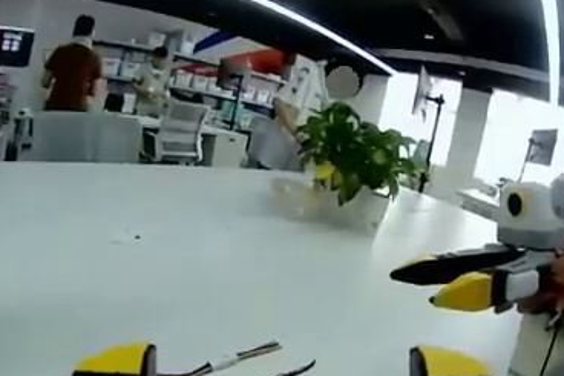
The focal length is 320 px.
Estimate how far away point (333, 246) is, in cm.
73.3
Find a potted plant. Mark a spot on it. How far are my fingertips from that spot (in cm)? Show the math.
Where the fingertips would meet: pixel (284, 322), depth ≈ 12.4 cm
Potted plant: pixel (360, 161), depth ≈ 82.3 cm
Ahead = object depth - fingertip depth = 82.3 - 12.4 = 69.9 cm
Right of the fingertips ≈ 18.5 cm
Down from the fingertips ≈ -14.4 cm
Distance = sqrt(ahead^2 + right^2 + down^2) = sqrt(69.9^2 + 18.5^2 + (-14.4)^2) = 73.7 cm
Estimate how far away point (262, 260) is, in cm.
58.5
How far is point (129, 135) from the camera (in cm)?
124.4
